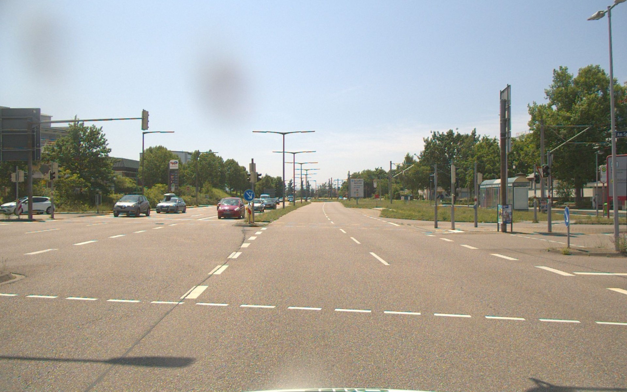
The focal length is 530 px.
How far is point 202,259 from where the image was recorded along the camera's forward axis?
13178mm

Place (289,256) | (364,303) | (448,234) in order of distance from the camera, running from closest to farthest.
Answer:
1. (364,303)
2. (289,256)
3. (448,234)

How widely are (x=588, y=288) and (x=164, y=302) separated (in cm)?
726

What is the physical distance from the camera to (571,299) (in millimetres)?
8318

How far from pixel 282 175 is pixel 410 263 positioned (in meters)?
50.1

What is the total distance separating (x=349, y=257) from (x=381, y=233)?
10411 millimetres

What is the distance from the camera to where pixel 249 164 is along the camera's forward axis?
32.2 m

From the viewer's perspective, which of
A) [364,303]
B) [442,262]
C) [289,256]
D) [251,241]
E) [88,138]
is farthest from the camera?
[88,138]

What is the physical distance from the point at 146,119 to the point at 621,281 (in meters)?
28.7

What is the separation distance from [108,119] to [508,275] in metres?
28.1

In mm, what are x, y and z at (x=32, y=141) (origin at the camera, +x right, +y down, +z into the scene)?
(-17717, -3035, 32664)

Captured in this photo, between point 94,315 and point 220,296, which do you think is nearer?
point 94,315

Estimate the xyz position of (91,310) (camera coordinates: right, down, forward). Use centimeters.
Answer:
(-311, 154, 724)

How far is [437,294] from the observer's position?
8549mm

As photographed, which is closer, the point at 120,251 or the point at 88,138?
the point at 120,251

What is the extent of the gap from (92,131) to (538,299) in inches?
2281

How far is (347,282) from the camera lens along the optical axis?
970 cm

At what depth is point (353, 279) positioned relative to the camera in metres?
10.2

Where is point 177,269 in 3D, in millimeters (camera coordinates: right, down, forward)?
(-3062, 1587, 11462)

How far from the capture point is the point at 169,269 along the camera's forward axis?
37.1 feet

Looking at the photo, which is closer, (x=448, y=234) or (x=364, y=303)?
(x=364, y=303)

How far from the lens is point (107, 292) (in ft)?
28.1

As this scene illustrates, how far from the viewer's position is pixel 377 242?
1873cm
